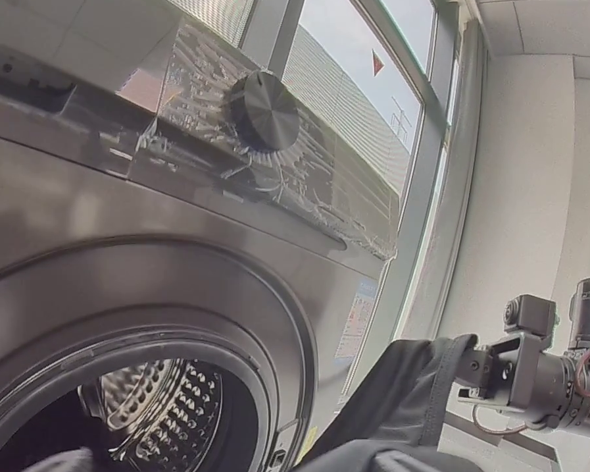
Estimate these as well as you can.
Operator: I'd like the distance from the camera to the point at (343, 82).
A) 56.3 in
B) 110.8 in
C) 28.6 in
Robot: A
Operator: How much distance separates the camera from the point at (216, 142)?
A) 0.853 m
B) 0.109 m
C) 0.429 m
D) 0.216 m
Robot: D
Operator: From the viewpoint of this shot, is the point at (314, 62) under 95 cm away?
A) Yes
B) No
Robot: B
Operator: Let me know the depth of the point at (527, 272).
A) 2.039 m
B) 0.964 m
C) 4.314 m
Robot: A
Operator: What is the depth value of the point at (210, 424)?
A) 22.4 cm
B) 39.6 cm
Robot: B
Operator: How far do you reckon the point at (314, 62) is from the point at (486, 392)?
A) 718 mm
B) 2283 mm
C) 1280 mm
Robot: C
